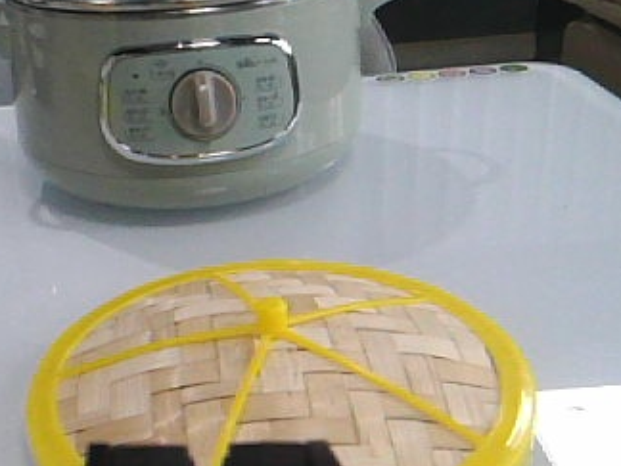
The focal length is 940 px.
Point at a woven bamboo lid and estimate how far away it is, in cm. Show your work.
Position in the image: (361, 359)
Edges: (41, 368), (530, 429)
Apparent size = √((530 - 41)² + (429 - 368)²) = 493 px
Physical size ≈ 21.2 cm
Depth = focal length · physical size / apparent size = 940 · 21.2 / 493 = 40.4 cm
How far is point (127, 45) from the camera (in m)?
0.555
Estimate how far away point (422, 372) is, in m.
0.396
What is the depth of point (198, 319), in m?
0.434
